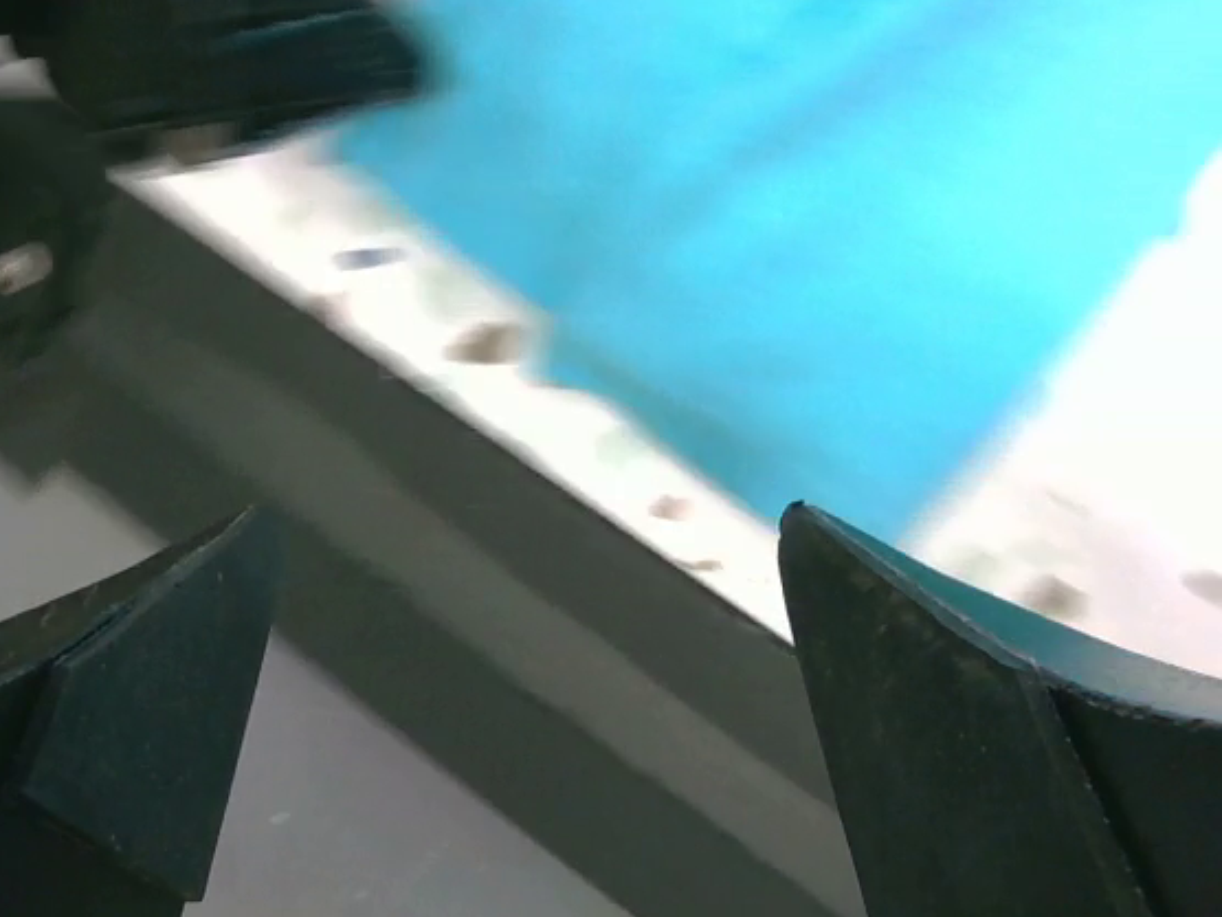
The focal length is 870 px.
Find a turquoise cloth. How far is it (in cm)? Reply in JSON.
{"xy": [818, 152], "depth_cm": 21.7}
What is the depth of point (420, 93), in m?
0.243
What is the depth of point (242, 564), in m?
0.131
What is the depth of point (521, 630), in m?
0.274
